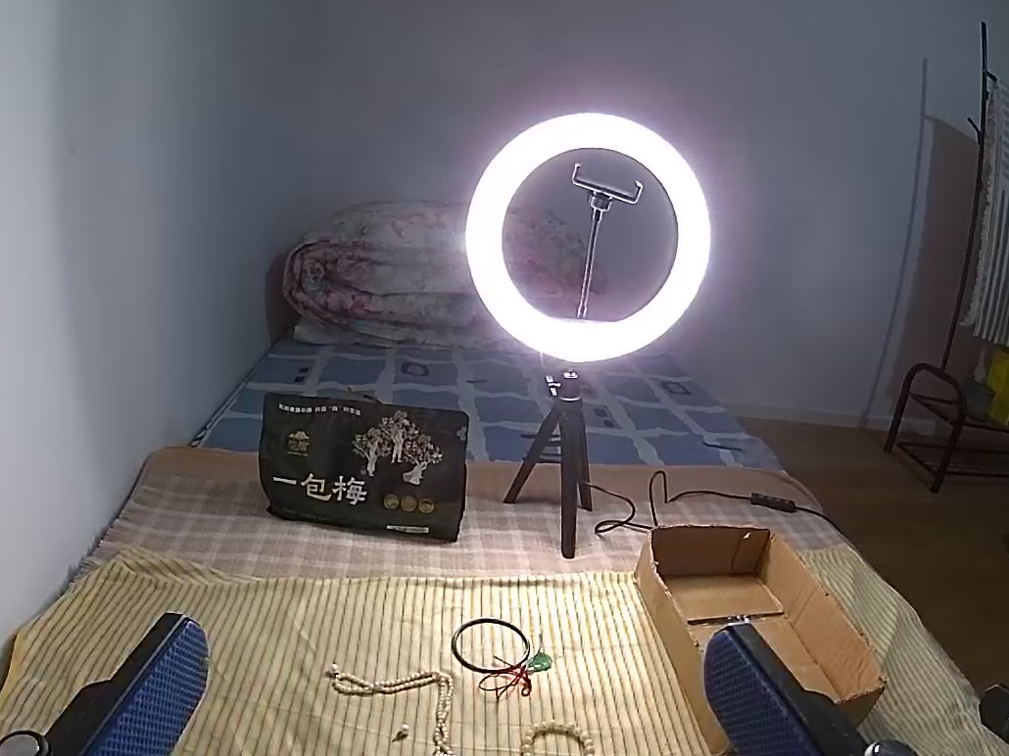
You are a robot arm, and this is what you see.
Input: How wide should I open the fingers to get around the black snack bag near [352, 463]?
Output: Maybe 14.3 centimeters.
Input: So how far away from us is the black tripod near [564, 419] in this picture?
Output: About 66.4 centimeters from the camera.
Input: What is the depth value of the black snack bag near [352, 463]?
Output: The depth is 66.5 centimeters.
